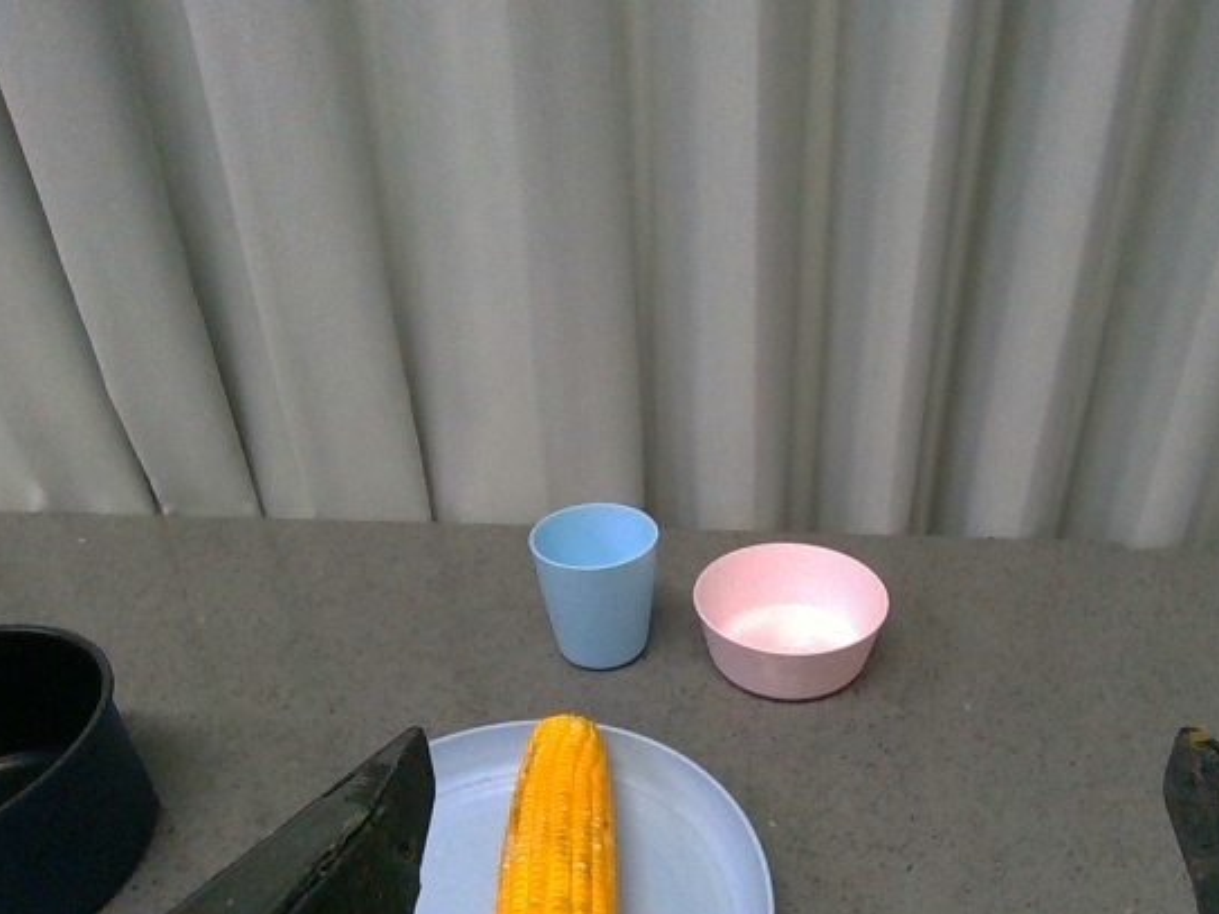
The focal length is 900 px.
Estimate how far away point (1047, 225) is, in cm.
60.7
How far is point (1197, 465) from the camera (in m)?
0.671
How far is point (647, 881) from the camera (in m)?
0.415
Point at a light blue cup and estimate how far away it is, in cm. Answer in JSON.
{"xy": [580, 571], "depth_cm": 51.3}
